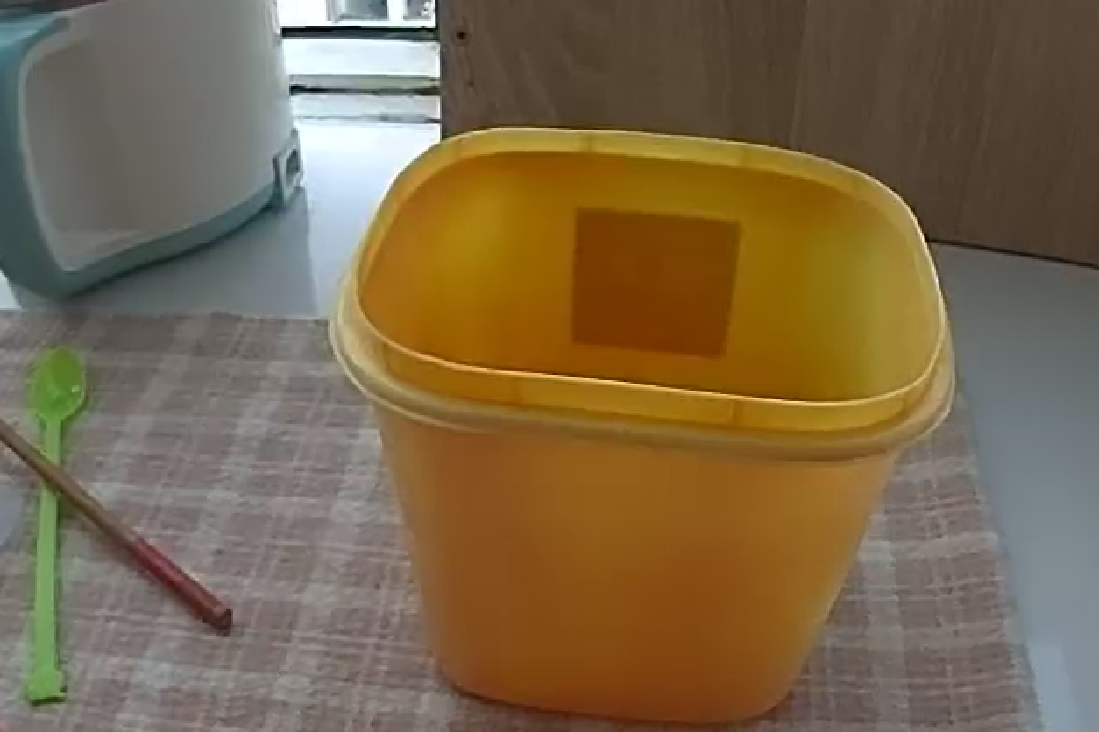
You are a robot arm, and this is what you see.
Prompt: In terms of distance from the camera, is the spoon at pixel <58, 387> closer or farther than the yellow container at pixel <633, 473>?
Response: Farther.

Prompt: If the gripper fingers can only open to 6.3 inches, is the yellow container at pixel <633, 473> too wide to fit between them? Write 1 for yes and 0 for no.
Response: 0

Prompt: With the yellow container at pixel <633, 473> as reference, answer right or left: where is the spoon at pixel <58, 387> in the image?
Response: Left.

